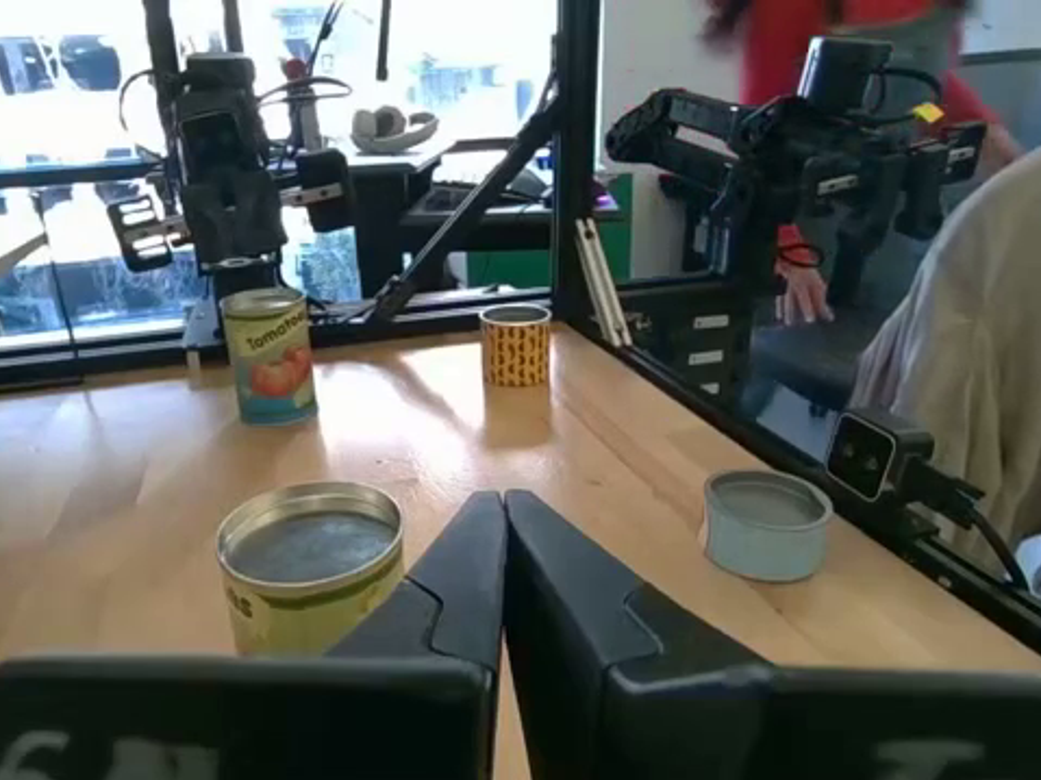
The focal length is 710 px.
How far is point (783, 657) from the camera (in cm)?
31.6
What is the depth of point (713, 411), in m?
0.552
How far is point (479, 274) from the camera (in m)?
1.053
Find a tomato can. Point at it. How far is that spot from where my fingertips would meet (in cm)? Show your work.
Where the fingertips would meet: pixel (496, 521), depth: about 11.0 cm
Tomato can: pixel (264, 313), depth: about 54.3 cm
Ahead = object depth - fingertip depth = 54.3 - 11.0 = 43.3 cm
Right of the fingertips: about -13.9 cm
Down from the fingertips: about -8.4 cm
Straight-line distance = sqrt(ahead^2 + right^2 + down^2) = sqrt(43.3^2 + (-13.9)^2 + (-8.4)^2) = 46.2 cm
